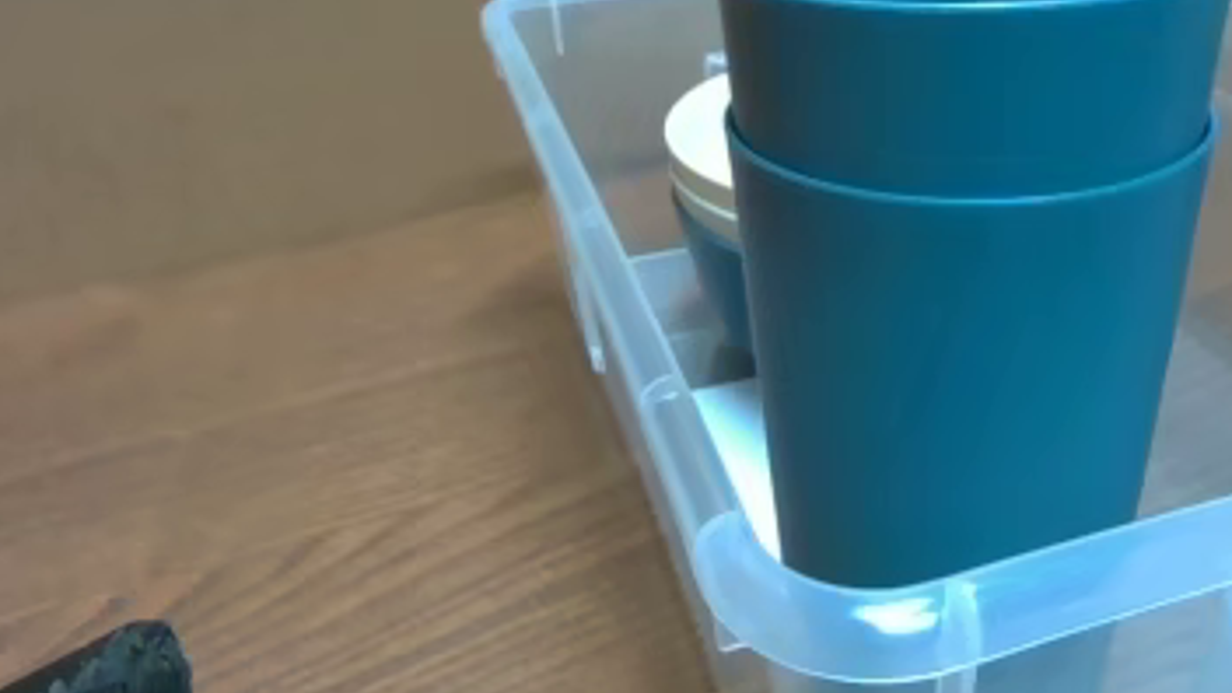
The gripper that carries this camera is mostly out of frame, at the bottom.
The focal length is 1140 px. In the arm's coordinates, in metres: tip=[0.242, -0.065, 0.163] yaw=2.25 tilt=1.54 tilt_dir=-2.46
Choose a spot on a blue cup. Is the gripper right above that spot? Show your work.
Blue cup: at (967, 33)
Going straight down, the gripper lands: below the picture
Error right in the picture ≈ 0.032 m
Error up in the picture ≈ 0.091 m
Picture right, in the arm's axes = (cos(yaw), sin(yaw)) = (cos(2.25), sin(2.25)) = (-0.628, 0.778)
Picture up, in the arm's axes = (-sin(yaw), cos(yaw)) = (-0.778, -0.628)
Move = error right × picture right + error up × picture up = 0.032 × (-0.628, 0.778) + 0.091 × (-0.778, -0.628) = (-0.091, -0.032) m
New position = tip + move = (0.242, -0.065) + (-0.091, -0.032) = (0.151, -0.097) m
Length of the move = √((-0.091)² + (-0.032)²) = 0.096 m
Lined up (within 0.02 m)? 0.096 ≥ 0.02, so no
